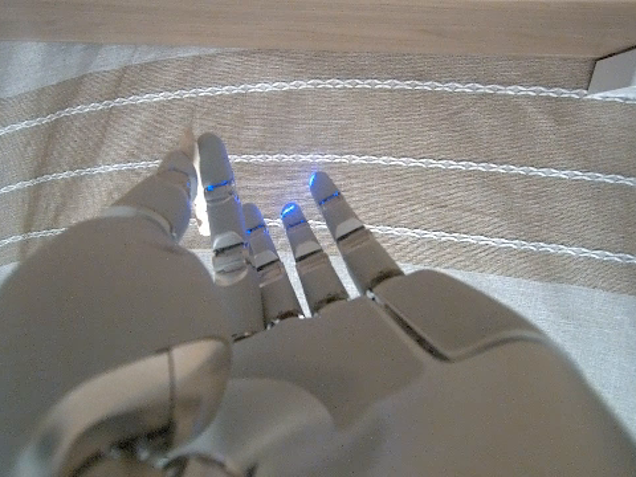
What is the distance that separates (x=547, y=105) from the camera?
478 millimetres

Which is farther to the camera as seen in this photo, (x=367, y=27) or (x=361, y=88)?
(x=361, y=88)

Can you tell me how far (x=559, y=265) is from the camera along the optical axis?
1.709ft

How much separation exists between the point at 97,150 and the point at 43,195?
0.170 metres

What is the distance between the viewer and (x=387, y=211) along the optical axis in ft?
1.701

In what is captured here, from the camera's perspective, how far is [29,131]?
516 millimetres

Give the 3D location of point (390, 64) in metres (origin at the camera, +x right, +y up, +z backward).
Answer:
(0.105, 0.242, -0.474)

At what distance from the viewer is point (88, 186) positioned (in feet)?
1.781

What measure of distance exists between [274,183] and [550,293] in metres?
0.477

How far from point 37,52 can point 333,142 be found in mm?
554

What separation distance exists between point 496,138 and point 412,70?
156 mm

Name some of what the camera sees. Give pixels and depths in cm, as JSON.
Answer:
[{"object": "striped curtain", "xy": [497, 158], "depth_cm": 49.4}]

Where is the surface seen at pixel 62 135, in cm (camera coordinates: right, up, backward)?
(-49.9, 18.5, -52.1)

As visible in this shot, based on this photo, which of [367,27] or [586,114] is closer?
[367,27]

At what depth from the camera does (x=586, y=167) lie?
49.2 cm

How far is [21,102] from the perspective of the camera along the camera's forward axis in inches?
19.74

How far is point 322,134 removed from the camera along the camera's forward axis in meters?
0.499

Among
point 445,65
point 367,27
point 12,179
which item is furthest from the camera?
point 12,179
